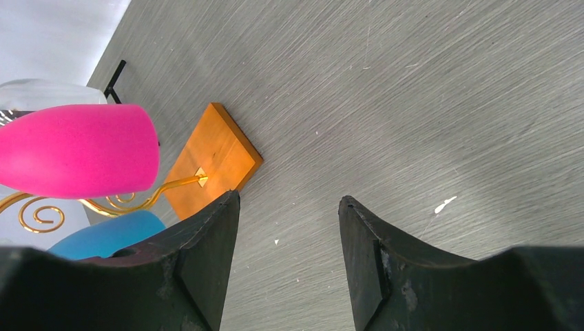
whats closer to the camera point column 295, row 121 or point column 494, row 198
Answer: point column 494, row 198
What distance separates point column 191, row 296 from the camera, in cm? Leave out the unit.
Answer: 8.1
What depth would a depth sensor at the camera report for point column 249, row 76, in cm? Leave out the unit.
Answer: 41.8
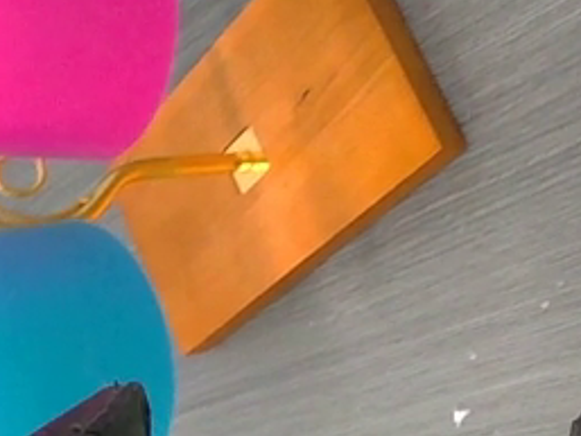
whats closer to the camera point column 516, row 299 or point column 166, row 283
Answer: point column 516, row 299
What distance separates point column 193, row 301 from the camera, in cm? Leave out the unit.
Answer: 52.4
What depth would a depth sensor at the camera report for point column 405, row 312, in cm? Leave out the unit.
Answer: 44.3
